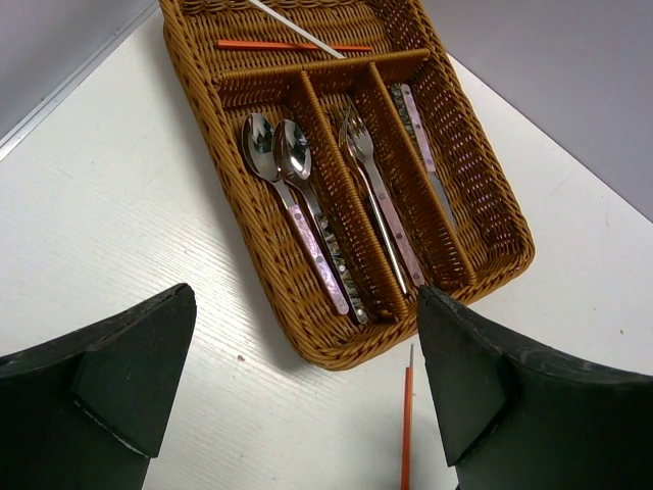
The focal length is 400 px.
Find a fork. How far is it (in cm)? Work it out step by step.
Pixel: (357, 132)
Opposite edges: (349, 109), (415, 285)
Span in pixels = √((415 - 349)² + (285 - 109)²) = 188 px
True span ≈ 20.8 cm
Depth = focal length · true span / span in pixels = 400 · 20.8 / 188 = 44.3 cm
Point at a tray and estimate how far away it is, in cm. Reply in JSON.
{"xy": [484, 240], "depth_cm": 47.7}
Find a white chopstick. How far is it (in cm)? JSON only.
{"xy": [322, 46], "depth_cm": 45.1}
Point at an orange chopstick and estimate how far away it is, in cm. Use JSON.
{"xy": [222, 43], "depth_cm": 40.7}
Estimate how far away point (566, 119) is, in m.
0.568
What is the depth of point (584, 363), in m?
0.076
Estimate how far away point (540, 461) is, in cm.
6.8
